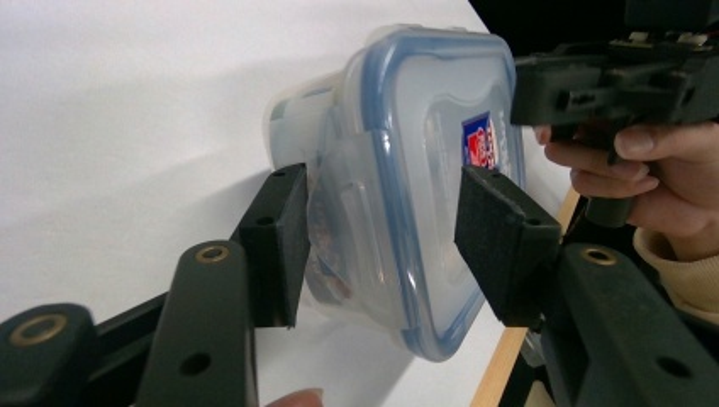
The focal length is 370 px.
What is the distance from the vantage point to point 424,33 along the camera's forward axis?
0.351ft

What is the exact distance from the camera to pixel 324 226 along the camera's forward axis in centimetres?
11.7

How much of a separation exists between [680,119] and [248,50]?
0.197 m

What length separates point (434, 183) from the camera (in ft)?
0.377

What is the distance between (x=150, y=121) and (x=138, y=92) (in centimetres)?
1.2

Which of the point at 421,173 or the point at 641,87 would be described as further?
the point at 641,87

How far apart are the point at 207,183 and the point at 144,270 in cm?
3.7

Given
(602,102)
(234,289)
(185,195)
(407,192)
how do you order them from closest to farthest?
(234,289)
(407,192)
(185,195)
(602,102)

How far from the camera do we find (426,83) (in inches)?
4.31

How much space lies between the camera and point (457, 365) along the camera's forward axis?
17.1 centimetres

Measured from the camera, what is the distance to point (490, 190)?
0.090 metres

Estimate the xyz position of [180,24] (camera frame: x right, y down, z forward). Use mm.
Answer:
(-74, -75, 153)

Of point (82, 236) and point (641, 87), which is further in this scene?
point (641, 87)

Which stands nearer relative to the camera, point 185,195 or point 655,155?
point 185,195

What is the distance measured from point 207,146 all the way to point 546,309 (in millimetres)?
121

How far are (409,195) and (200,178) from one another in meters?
0.077

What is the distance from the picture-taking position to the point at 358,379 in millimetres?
136

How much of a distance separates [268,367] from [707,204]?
10.40 inches

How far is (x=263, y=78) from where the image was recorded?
16.9 centimetres

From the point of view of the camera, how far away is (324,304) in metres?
0.126

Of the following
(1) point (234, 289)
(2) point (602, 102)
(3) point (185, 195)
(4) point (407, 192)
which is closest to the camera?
(1) point (234, 289)

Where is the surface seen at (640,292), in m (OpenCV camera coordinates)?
(0.047, 0.015, 0.061)

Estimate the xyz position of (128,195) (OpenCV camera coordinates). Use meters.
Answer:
(-0.071, -0.002, 0.113)
